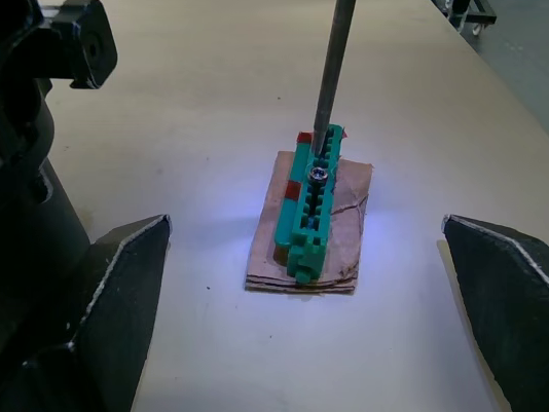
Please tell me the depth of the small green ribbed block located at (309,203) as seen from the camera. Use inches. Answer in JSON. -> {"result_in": 3.7}
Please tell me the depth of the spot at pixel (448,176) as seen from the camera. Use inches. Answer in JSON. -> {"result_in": 4.9}
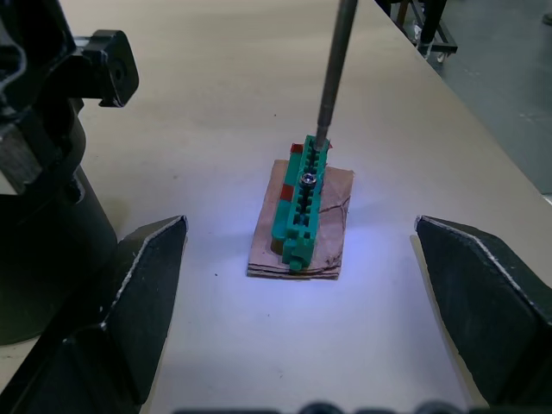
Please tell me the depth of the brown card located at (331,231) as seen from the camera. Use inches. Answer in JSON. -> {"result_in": 4.1}
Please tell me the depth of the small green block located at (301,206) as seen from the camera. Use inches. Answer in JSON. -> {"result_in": 3.7}
